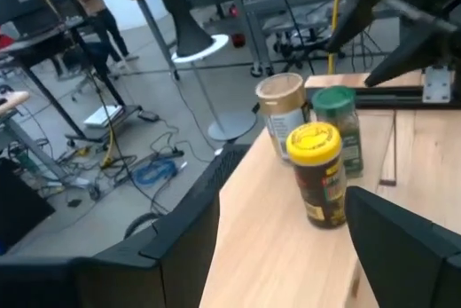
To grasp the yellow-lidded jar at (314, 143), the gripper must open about 4.4 centimetres.
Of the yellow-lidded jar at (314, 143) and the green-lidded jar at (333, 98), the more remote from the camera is the green-lidded jar.
